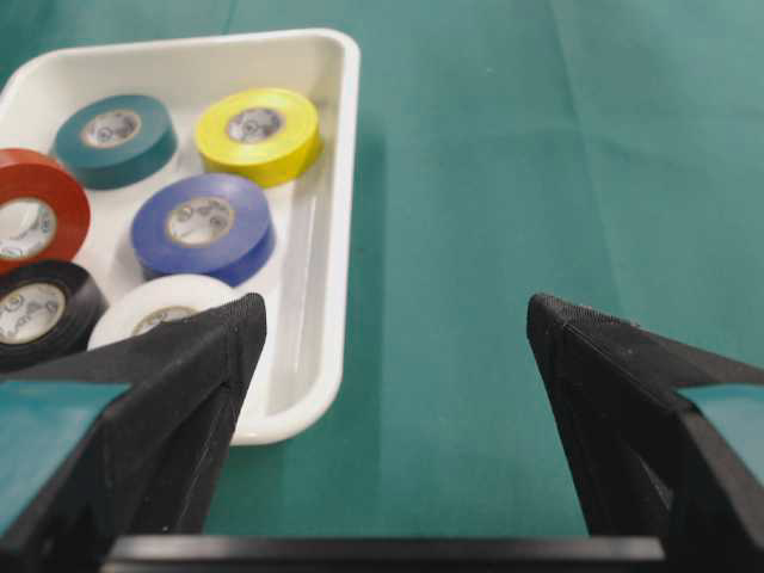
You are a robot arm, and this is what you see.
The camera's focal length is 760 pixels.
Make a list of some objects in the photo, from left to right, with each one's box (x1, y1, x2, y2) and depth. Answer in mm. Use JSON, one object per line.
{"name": "white plastic tray", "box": [0, 30, 359, 444], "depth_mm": 356}
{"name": "black tape roll", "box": [0, 260, 106, 372], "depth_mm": 377}
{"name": "red tape roll", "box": [0, 149, 91, 272], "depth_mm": 394}
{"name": "blue tape roll", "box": [55, 94, 177, 189], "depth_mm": 478}
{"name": "white tape roll", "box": [88, 275, 236, 350], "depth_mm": 367}
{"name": "blue tape roll", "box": [131, 174, 275, 285], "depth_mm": 424}
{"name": "yellow tape roll", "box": [196, 88, 321, 186], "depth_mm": 453}

